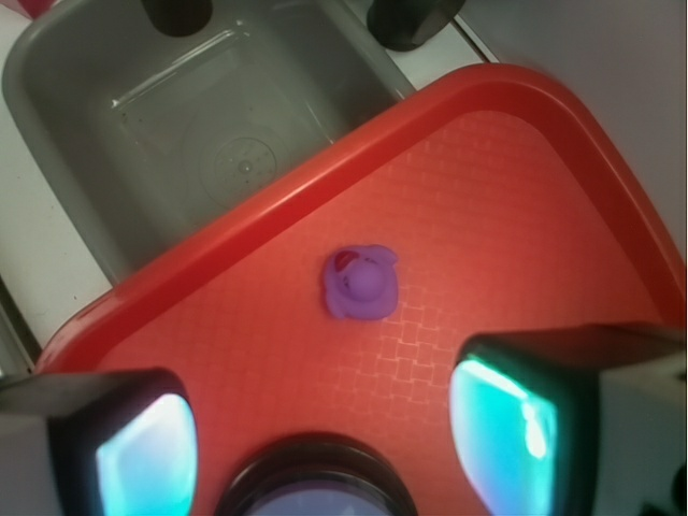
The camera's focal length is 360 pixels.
The duck near (362, 284) lies at roughly 14.0cm from the camera.
Depth comparison of point (337, 153) and point (280, 483): the farther is point (337, 153).
Point (219, 57) has a depth from the camera of 17.4cm.
